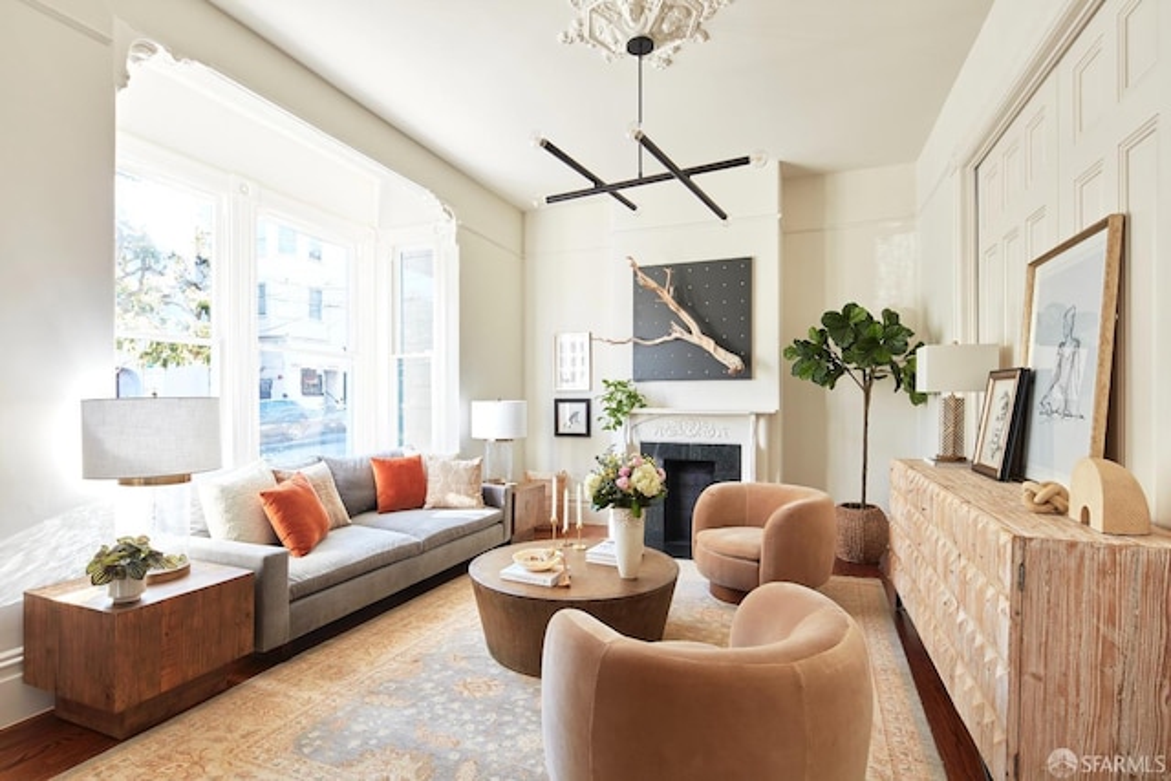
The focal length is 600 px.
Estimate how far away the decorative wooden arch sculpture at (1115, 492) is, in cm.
151.2
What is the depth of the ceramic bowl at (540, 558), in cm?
303.3
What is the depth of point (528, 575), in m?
2.802
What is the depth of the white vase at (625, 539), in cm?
283.2
